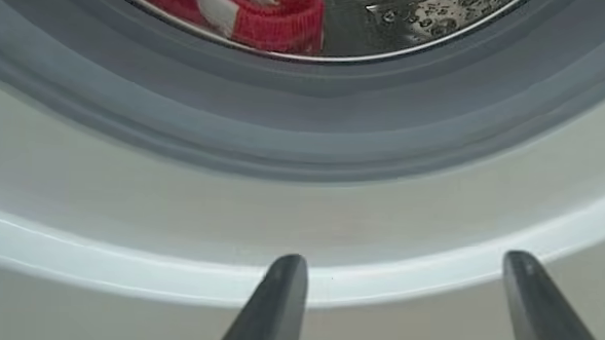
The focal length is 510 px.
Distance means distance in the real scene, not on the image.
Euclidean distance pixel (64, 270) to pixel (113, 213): 3 cm
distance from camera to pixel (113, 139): 21 cm
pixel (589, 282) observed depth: 26 cm
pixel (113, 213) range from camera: 24 cm
